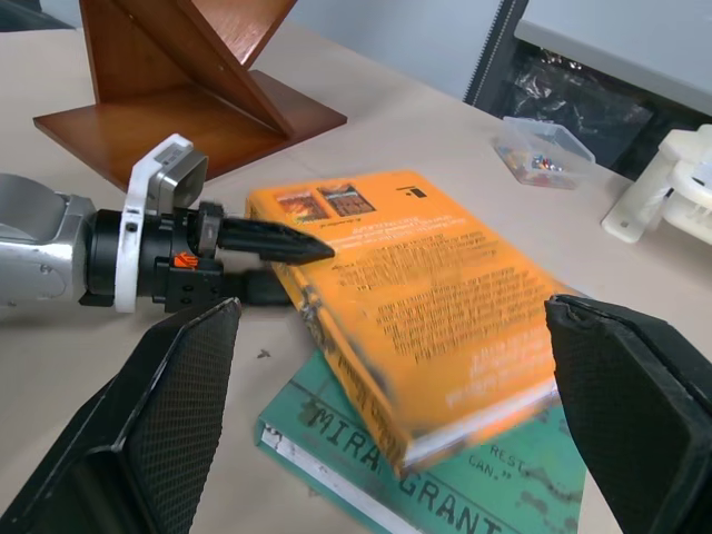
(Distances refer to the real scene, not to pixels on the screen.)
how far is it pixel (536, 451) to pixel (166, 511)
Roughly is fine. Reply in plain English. Somewhere around 23 cm.
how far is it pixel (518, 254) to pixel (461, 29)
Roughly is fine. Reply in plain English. Somewhere around 66 cm.
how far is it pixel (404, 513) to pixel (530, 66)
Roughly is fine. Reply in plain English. Somewhere around 99 cm.
